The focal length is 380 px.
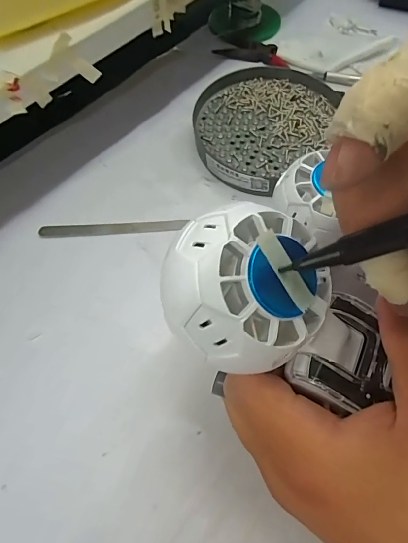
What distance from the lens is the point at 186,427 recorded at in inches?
7.99

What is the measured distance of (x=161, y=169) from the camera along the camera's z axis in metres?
0.28

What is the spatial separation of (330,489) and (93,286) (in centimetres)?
17.1

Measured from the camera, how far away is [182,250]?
0.431 ft

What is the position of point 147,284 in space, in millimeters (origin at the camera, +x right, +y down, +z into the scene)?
(-34, 7, 244)

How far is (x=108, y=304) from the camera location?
0.788 feet

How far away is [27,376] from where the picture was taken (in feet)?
0.73

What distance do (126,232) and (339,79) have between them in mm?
222

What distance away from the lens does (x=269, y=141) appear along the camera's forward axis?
0.894 ft

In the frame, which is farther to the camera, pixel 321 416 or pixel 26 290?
pixel 26 290

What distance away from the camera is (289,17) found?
1.170 ft

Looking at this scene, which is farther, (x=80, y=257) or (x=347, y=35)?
(x=347, y=35)

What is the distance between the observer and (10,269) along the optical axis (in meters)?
0.25

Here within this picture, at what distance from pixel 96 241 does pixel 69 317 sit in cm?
5.0

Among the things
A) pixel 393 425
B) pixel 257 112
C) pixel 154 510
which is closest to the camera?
pixel 393 425

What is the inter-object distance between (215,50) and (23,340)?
0.918 feet

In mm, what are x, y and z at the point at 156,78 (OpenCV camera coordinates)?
(-40, -167, 327)

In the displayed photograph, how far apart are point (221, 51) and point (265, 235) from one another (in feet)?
0.91

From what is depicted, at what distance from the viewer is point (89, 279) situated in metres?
0.25

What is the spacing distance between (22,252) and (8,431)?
0.10 m

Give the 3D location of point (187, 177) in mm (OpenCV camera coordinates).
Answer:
(-11, -69, 276)

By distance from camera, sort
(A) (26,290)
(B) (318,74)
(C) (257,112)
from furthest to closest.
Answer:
1. (B) (318,74)
2. (C) (257,112)
3. (A) (26,290)

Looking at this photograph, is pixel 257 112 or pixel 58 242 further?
pixel 257 112
